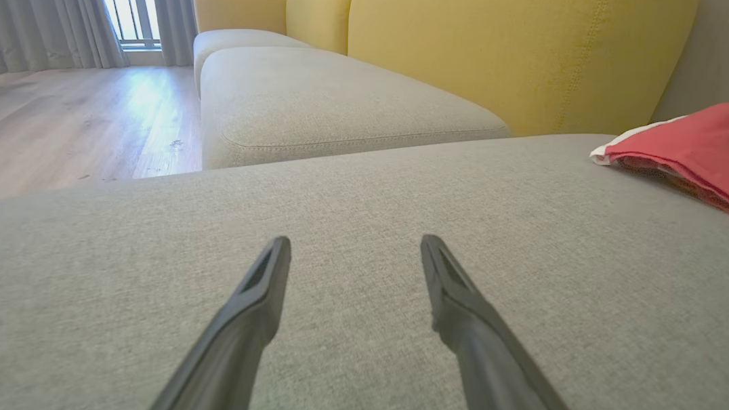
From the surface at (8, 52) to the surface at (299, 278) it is 388.1 centimeters.
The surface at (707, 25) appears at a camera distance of 63.2 centimeters.
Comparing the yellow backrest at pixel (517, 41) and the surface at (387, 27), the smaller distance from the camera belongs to the yellow backrest at pixel (517, 41).
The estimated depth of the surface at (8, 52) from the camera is 246.9 centimeters.
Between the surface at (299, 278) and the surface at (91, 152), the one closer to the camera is the surface at (299, 278).
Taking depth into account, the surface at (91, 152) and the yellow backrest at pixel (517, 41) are 148.0 centimeters apart.
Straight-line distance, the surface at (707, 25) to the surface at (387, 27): 82.5 centimeters.
